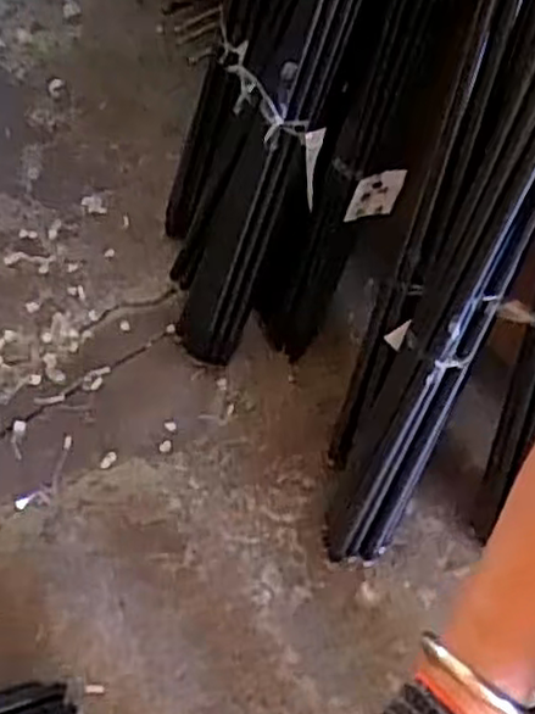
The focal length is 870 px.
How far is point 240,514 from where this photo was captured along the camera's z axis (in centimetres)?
134.6

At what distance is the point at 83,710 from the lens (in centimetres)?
121.1

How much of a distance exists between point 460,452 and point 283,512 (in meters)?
0.32

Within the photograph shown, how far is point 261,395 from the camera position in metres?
1.47

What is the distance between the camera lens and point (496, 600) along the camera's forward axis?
0.41 metres

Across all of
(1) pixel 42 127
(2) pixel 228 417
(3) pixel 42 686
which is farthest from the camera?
(1) pixel 42 127

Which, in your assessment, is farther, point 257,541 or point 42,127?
point 42,127

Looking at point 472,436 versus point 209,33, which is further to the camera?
point 209,33

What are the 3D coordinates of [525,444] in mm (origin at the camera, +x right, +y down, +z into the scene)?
(339, 114, 1144)

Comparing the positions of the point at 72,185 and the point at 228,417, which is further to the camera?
the point at 72,185

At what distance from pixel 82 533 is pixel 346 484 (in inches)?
16.26

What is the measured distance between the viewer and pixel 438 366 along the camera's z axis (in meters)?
1.08

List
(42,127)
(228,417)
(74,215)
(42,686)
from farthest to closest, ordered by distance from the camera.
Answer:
(42,127), (74,215), (228,417), (42,686)

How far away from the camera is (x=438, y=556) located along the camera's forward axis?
1.29 metres

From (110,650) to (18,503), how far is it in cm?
26.0

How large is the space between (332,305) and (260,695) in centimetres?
58.7

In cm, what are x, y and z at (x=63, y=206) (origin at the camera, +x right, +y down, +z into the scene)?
(-37.1, -27.6, 159.7)

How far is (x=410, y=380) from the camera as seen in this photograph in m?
1.10

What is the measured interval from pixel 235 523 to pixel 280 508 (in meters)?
0.07

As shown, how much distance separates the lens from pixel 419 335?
3.572 feet

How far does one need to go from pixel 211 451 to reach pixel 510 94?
72.6 cm

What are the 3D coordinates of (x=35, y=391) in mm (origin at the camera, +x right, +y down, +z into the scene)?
(-375, 55, 1440)

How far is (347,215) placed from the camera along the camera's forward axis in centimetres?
124.1
